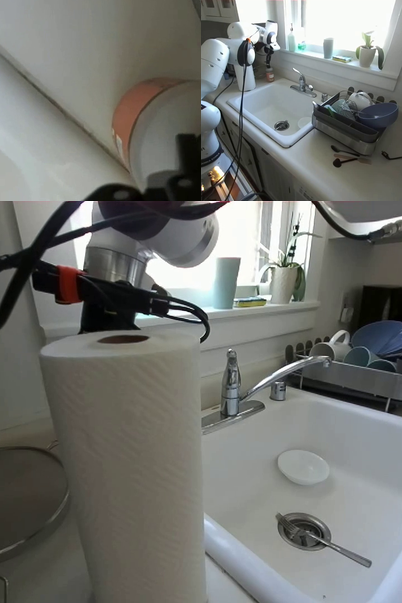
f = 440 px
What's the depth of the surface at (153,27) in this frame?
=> Approximately 30.5 cm.
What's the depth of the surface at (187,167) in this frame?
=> Approximately 13.5 cm.
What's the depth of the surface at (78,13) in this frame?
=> Approximately 30.0 cm.
